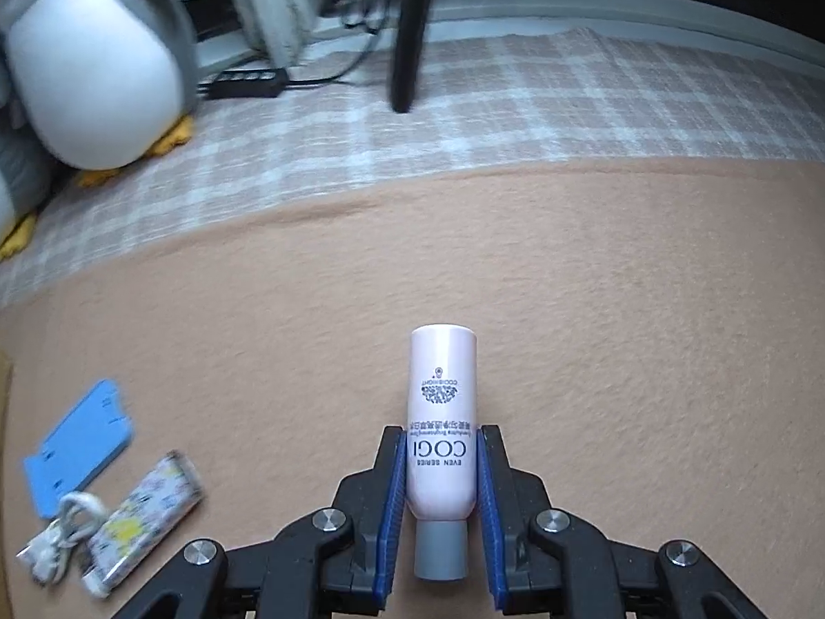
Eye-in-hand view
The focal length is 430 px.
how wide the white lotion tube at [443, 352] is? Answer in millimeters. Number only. 18
